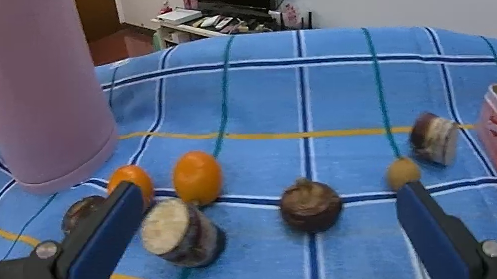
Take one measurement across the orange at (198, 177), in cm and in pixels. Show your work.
Real size ≈ 3.5 cm
Opposite edges: (173, 173), (221, 182)
Size in the image = √((221 − 173)² + (182 − 173)²) = 49 px
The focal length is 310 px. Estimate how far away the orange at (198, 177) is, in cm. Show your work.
Distance from the camera = focal length × real size ÷ size in the image = 310 × 3.5 ÷ 49 = 22.1 cm
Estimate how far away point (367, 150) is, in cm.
24.9
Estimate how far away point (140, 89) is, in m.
0.334
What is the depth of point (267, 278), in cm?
15.5
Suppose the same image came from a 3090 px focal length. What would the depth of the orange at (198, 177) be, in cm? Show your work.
Distance from the camera = focal length × real size ÷ size in the image = 3090 × 3.5 ÷ 49 = 220.7 cm
